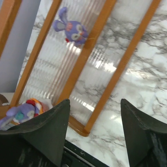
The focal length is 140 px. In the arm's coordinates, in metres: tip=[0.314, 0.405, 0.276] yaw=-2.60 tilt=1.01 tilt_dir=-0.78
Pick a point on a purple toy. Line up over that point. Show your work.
Purple toy: at (71, 29)
Going straight down, the gripper lands at: (132, 98)
Error right in the picture ≈ -0.067 m
Error up in the picture ≈ 0.121 m
Picture right, in the arm's axes = (cos(yaw), sin(yaw)) = (cos(-2.60), sin(-2.60)) = (-0.857, -0.516)
Picture up, in the arm's axes = (-sin(yaw), cos(yaw)) = (0.516, -0.857)
Move = error right × picture right + error up × picture up = -0.067 × (-0.857, -0.516) + 0.121 × (0.516, -0.857) = (0.120, -0.069) m
New position = tip + move = (0.314, 0.405) + (0.120, -0.069) = (0.434, 0.336) m
Length of the move = √(0.120² + (-0.069)²) = 0.138 m
Lined up before the move (within 0.02 m)? 0.138 ≥ 0.02, so no
